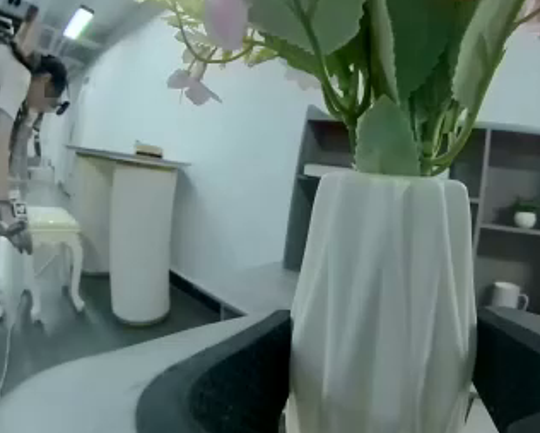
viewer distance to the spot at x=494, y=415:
6.0 cm
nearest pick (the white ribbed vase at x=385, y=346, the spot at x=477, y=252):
the white ribbed vase at x=385, y=346
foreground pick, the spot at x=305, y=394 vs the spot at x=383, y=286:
the spot at x=383, y=286
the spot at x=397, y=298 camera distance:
7.7 cm
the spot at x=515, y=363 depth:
5.3 cm
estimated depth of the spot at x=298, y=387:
10.2 cm
